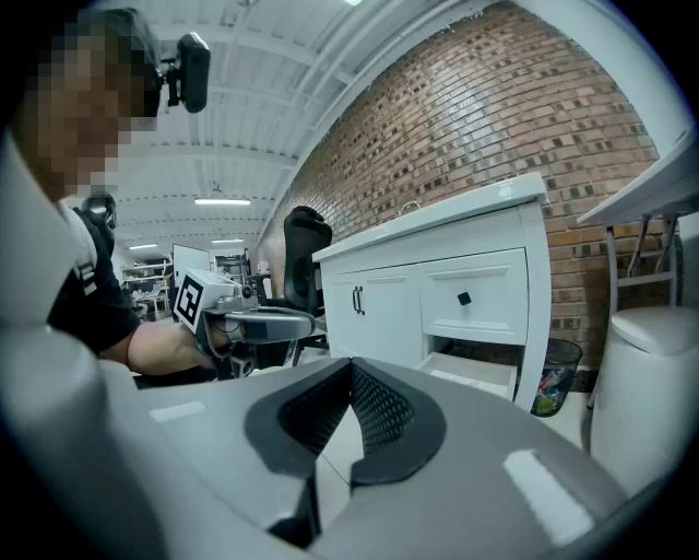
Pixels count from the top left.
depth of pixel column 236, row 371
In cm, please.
17.2 cm
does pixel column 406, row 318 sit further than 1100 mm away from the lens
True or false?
false
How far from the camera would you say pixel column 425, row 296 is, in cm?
47.4 cm
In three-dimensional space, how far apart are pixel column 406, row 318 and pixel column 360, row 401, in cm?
49.5 cm
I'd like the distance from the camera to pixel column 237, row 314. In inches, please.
6.7 in
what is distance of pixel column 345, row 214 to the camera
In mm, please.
1481 mm
